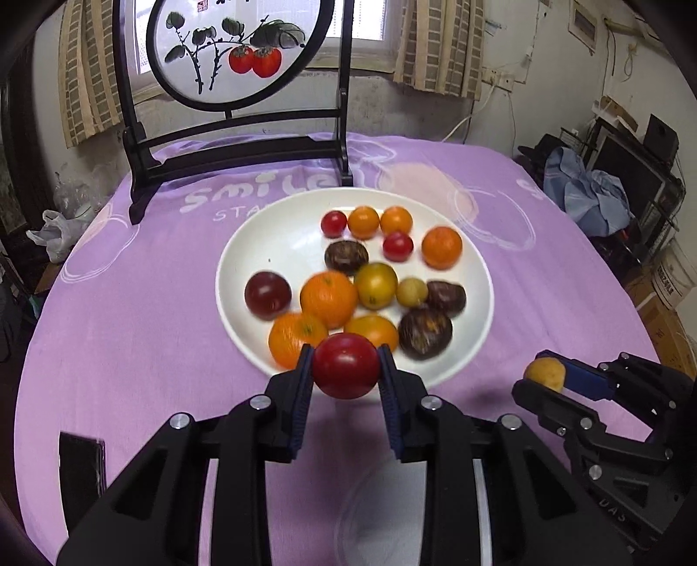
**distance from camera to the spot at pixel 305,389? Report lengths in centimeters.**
9.3 cm

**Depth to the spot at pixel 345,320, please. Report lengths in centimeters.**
20.4 cm

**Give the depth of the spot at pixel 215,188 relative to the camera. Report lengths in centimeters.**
36.5 cm

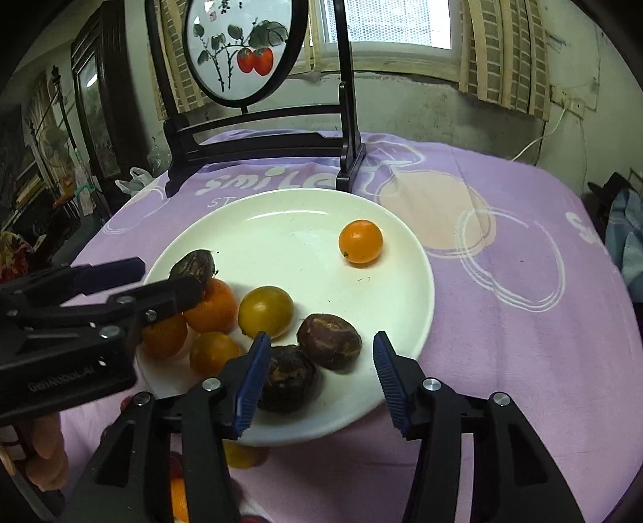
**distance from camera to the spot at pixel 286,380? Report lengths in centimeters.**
13.1 cm

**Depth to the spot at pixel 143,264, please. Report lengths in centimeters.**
14.9 cm

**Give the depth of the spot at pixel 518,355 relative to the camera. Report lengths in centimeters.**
14.4 cm

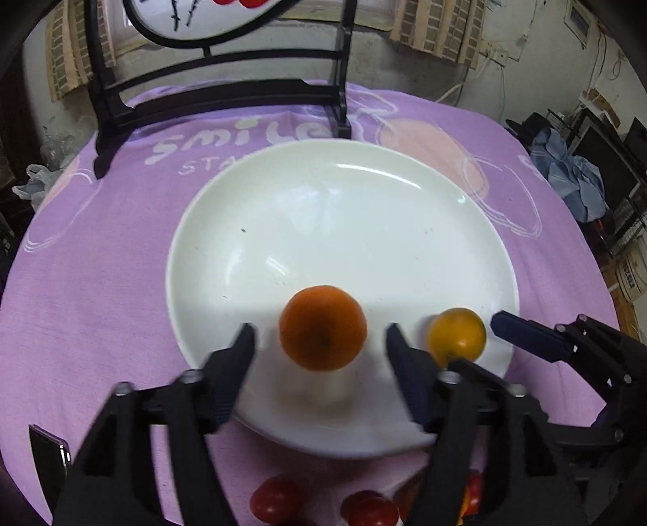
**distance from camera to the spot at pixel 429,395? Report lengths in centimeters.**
6.8 cm

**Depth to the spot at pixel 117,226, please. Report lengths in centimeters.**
18.2 cm

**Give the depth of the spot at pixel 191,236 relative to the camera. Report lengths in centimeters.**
15.6 cm

